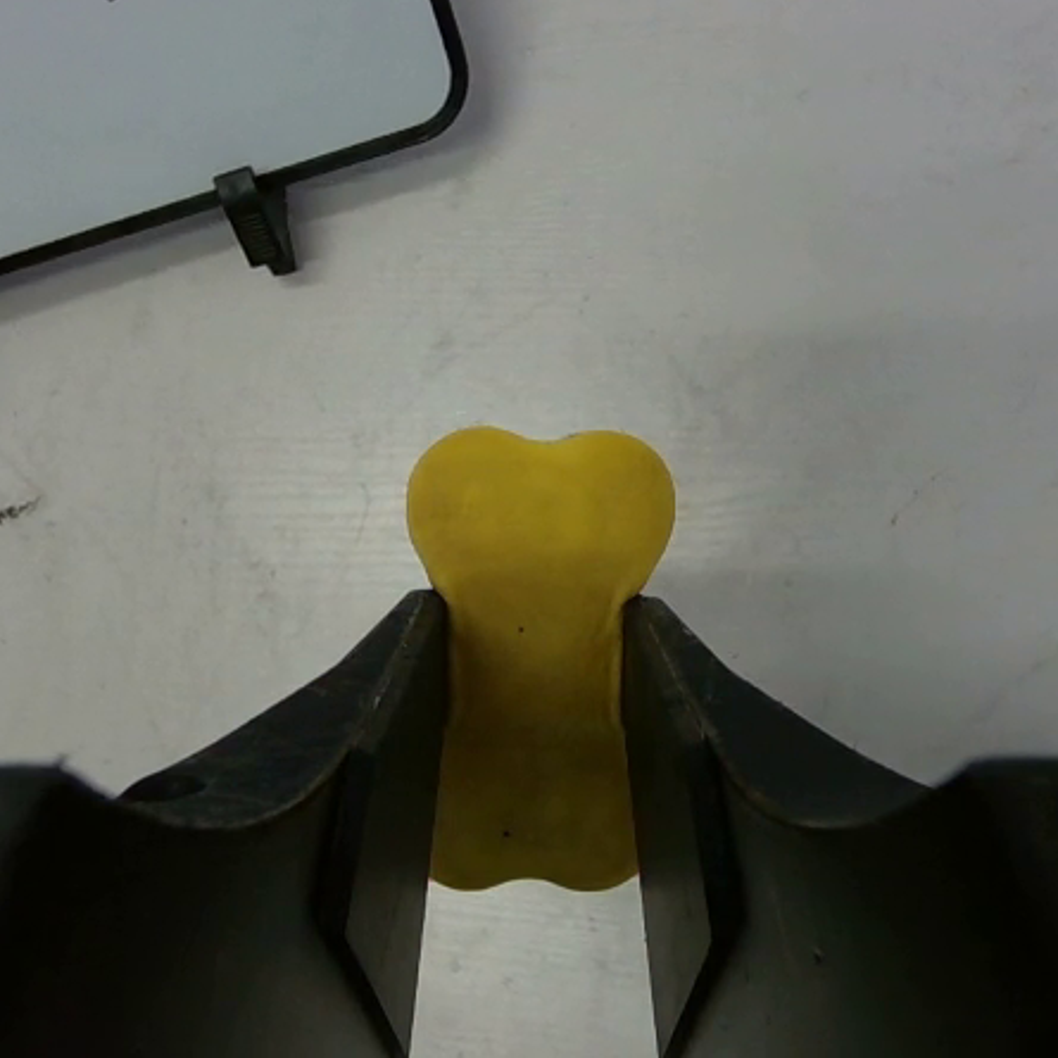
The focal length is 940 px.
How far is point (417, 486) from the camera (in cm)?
13.6
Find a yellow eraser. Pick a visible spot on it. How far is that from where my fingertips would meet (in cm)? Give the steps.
Where the fingertips would meet: pixel (518, 602), depth ~ 14.9 cm
Yellow eraser: pixel (538, 536), depth ~ 13.6 cm
Ahead = object depth - fingertip depth = 13.6 - 14.9 = -1.3 cm
Right of the fingertips ~ 0.3 cm
Down from the fingertips ~ -1.1 cm
Total distance = sqrt(ahead**2 + right**2 + down**2) = sqrt((-1.3)**2 + 0.3**2 + (-1.1)**2) = 1.7 cm
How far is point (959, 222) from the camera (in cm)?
29.1
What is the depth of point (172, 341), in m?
0.335
